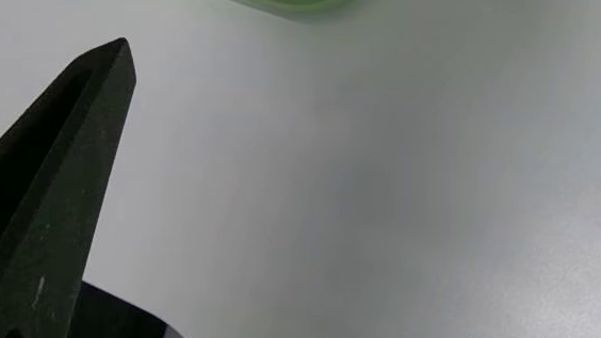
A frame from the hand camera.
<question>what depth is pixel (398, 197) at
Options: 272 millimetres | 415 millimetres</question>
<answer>272 millimetres</answer>
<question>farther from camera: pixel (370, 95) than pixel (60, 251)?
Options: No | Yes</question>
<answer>Yes</answer>
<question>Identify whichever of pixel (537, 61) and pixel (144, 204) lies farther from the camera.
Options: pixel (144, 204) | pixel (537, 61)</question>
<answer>pixel (144, 204)</answer>
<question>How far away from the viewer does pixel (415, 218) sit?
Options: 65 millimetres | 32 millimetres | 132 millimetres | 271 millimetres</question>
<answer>271 millimetres</answer>
